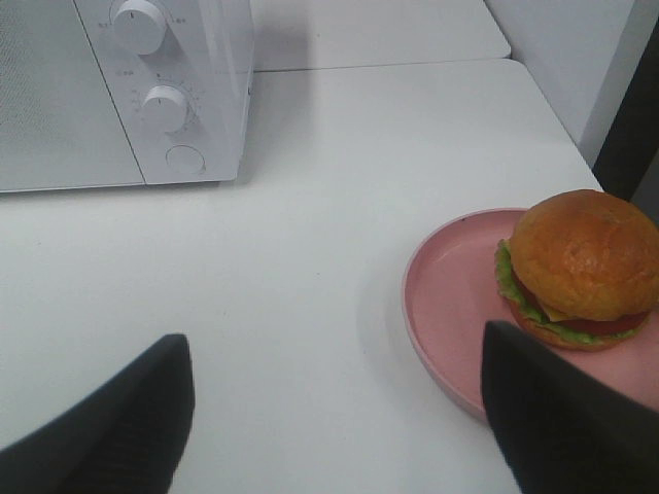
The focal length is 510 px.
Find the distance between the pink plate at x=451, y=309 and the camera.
0.408m

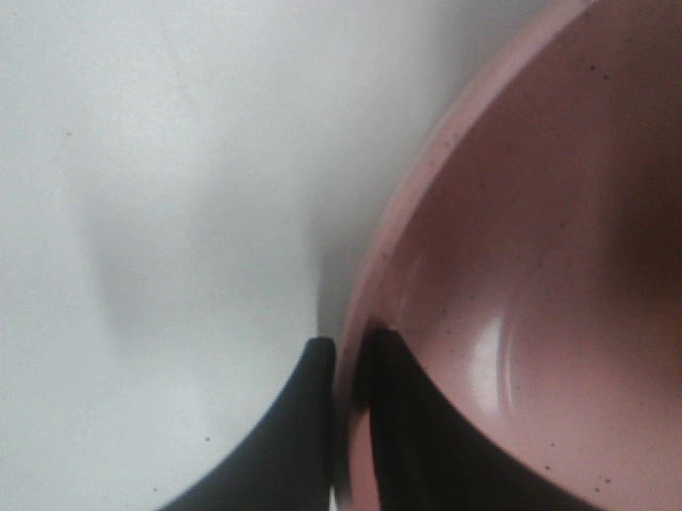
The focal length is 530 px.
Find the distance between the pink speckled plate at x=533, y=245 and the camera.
0.116m

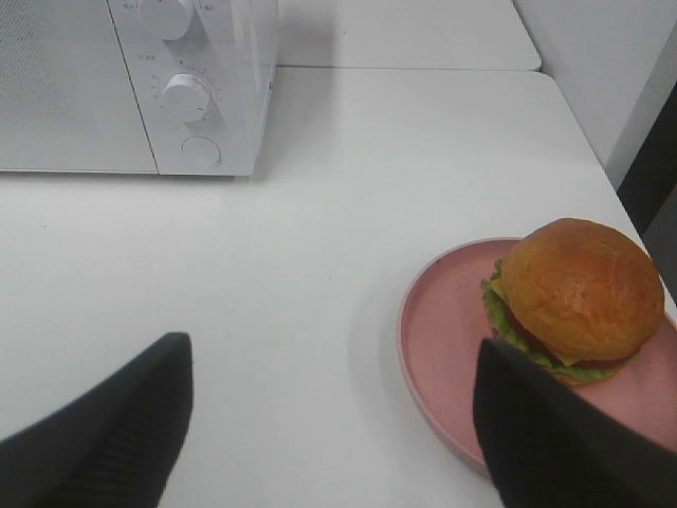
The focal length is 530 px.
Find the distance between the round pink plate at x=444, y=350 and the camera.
0.384m

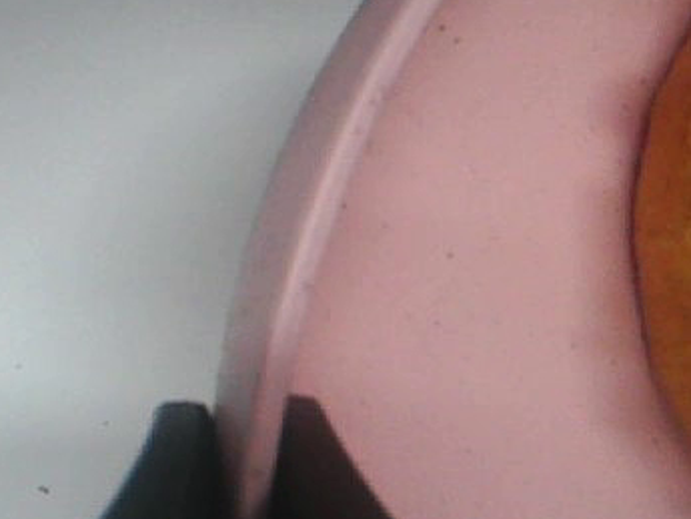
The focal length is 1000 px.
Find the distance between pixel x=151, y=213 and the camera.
0.240m

